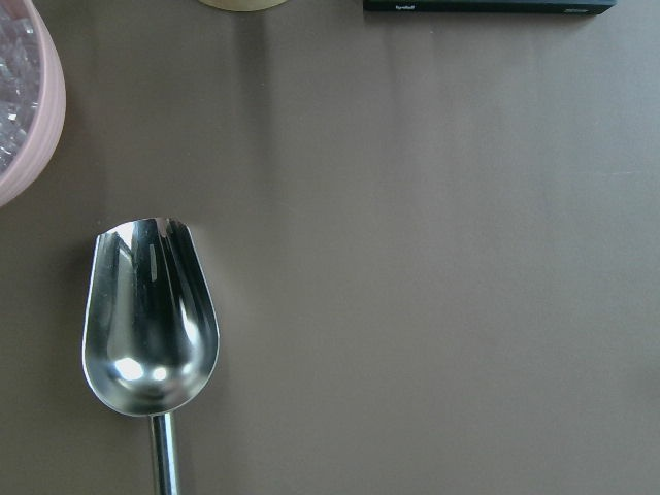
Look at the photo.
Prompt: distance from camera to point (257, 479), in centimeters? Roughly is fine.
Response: Depth: 38 centimeters.

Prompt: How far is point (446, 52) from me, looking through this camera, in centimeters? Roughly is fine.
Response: That's 40 centimeters.

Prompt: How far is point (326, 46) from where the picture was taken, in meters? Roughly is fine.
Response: It's about 0.39 meters away.

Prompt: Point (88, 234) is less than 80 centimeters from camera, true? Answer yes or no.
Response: Yes.

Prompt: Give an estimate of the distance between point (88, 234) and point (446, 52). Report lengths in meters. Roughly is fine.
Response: ~0.33 meters

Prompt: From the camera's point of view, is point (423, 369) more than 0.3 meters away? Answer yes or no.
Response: Yes.

